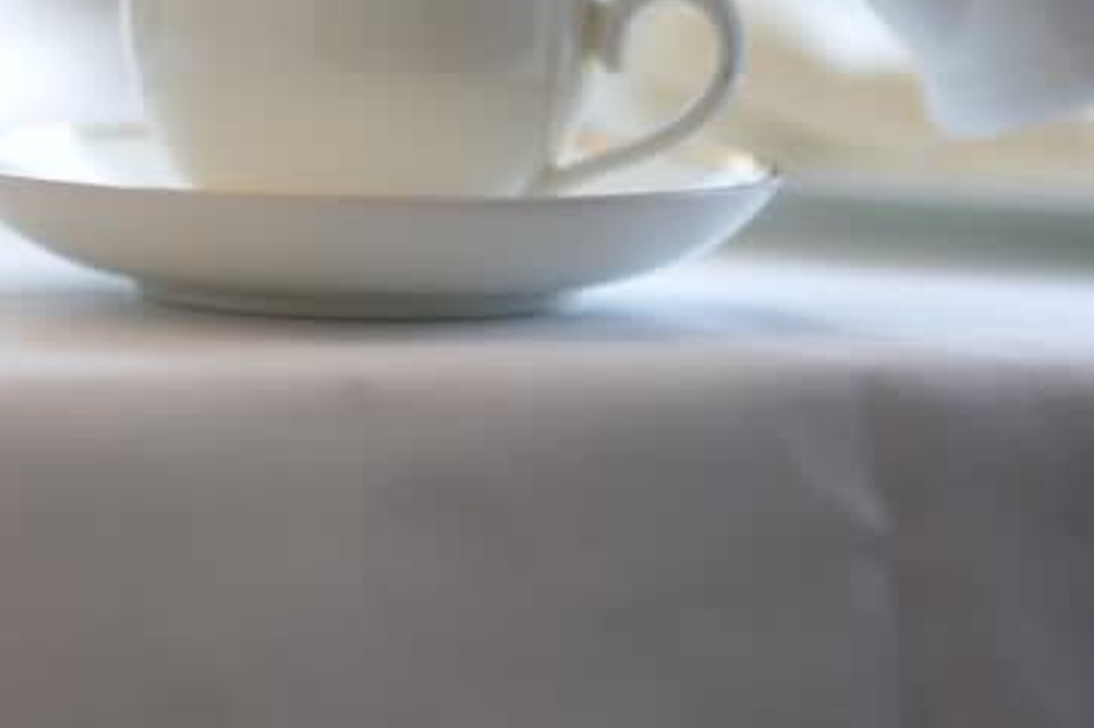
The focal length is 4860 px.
the surface at (x=1049, y=50) observed depth = 96cm
the white teacup at (x=385, y=53) depth (from camera) = 88cm
depth to the white saucer at (x=345, y=233) = 85cm
direct distance the white teacup at (x=385, y=53)–the white saucer at (x=345, y=233) = 4cm
lens-to-surface at (x=208, y=437) distance = 81cm
the surface at (x=227, y=59) distance to camera = 89cm
distance between the surface at (x=208, y=437) and the surface at (x=227, y=59) = 10cm
the surface at (x=22, y=525) → the surface at (x=1049, y=50) length = 26cm
